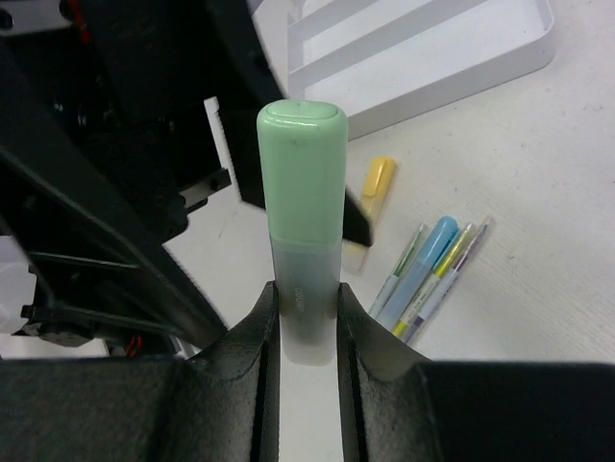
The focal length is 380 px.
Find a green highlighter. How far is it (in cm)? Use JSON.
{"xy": [302, 134], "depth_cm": 9.3}
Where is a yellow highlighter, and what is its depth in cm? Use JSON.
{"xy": [382, 167], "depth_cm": 36.7}
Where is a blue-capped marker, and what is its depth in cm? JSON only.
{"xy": [445, 230], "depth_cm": 31.3}
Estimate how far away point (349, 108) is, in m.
0.430
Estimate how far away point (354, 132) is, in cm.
40.2
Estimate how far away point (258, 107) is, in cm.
14.4
